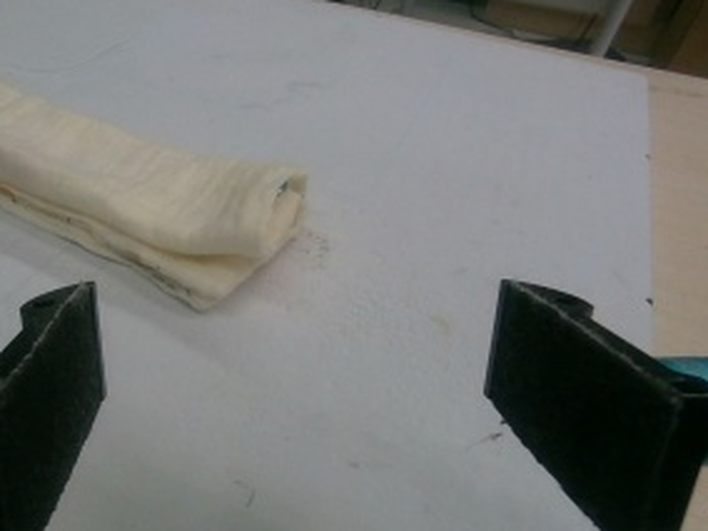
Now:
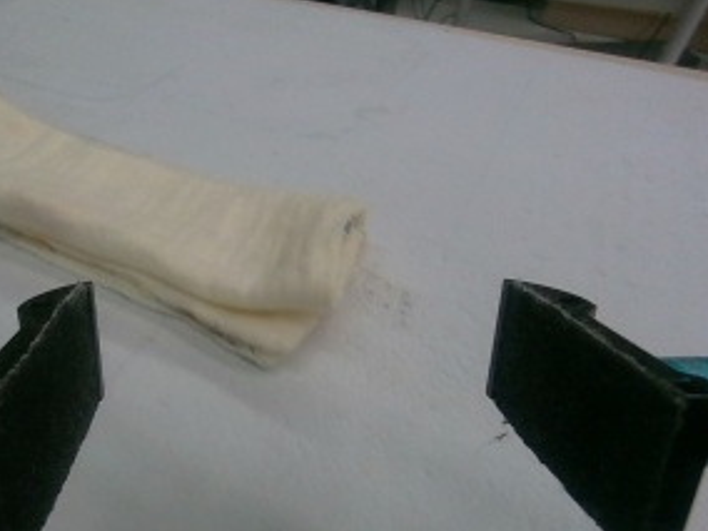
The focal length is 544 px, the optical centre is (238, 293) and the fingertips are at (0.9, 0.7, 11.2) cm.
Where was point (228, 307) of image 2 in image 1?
[169, 252]
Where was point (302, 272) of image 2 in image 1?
[237, 220]
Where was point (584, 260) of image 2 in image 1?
[483, 213]
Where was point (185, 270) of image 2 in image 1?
[133, 216]
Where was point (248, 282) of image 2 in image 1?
[189, 230]
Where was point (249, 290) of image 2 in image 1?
[189, 235]
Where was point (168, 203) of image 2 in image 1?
[128, 163]
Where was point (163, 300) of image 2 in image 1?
[112, 246]
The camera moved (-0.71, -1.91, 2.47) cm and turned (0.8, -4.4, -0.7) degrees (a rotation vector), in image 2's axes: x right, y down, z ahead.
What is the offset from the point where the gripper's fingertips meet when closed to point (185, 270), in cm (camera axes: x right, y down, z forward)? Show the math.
Same point in image 1: (133, 216)
Lens distortion: small
Without the rotation = (133, 216) rotated by (-0.8, 4.4, 0.7) degrees = (177, 224)
Parallax in y = 224 − 270 = -46 px
Pixels from centre = 224 − 293 = -69 px
Depth = (focal length × move down − pixels from centre × move ahead) / parallax = (544 × (-1.91) − (-69) × 2.47) / (-46) = (-1039.04 − (-170.43)) / (-46) = -868.61 / (-46) = 18.9 cm
Right of the camera = (x − centre x) × depth / focal length = (185 − 238) × 18.9 / 544 = -1.8 cm
Down from the camera = (y − centre y) × depth / focal length = (270 − 293) × 18.9 / 544 = -0.8 cm
Offset = (right, down, depth) − fingertips = (-1.8, -0.8, 18.9) − (0.9, 0.7, 11.2) = (-2.7, -1.5, 7.7) cm
Between the fingers? no
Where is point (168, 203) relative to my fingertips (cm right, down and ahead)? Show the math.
Same point in image 1: (128, 163)
Lens distortion: small
Without the rotation = (128, 163) rotated by (-0.8, 4.4, 0.7) degrees = (173, 171)
Parallax in y = 171 − 203 = -32 px
Pixels from centre = 171 − 293 = -122 px
Depth = (focal length × move down − pixels from centre × move ahead) / parallax = (544 × (-1.91) − (-122) × 2.47) / (-32) = (-1039.04 − (-301.34)) / (-32) = -737.7 / (-32) = 23.1 cm
Right of the camera = (x − centre x) × depth / focal length = (168 − 238) × 23.1 / 544 = -3.0 cm
Down from the camera = (y − centre y) × depth / focal length = (203 − 293) × 23.1 / 544 = -3.8 cm
Offset = (right, down, depth) − fingertips = (-3.0, -3.8, 23.1) − (0.9, 0.7, 11.2) = (-3.9, -4.5, 11.9) cm
Between the fingers? no
